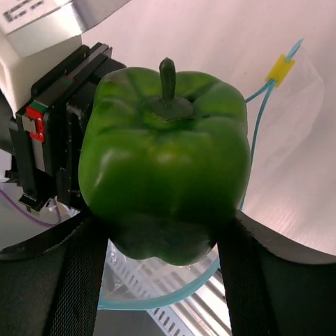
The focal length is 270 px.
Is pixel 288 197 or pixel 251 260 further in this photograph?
pixel 288 197

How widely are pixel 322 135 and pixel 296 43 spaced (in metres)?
0.121

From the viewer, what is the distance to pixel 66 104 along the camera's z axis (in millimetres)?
138

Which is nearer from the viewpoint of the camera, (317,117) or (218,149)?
(218,149)

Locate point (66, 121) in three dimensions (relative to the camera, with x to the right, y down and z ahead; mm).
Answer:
(-54, -24, 145)

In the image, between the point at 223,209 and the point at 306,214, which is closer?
the point at 223,209

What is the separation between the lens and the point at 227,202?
0.368 ft

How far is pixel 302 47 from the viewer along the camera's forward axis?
34.2 cm

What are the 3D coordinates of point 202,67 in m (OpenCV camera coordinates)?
(0.052, -0.156, 0.426)

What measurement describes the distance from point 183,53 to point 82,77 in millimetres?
340

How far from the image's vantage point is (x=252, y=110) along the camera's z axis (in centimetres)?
37.4

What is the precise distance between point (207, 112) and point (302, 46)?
0.304 m

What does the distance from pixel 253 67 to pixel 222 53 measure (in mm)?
58

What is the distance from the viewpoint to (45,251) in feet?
0.247

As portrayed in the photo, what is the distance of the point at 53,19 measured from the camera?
0.103 metres

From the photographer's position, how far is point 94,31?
23.23 inches

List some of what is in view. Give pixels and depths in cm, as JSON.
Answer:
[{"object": "pepper", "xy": [164, 161], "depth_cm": 10.2}]

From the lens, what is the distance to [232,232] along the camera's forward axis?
0.113m
